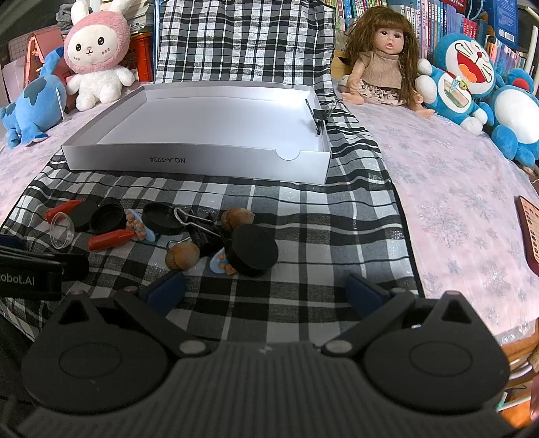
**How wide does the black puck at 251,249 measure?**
3.1cm

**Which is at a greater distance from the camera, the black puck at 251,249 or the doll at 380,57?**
the doll

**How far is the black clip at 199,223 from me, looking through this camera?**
16.9cm

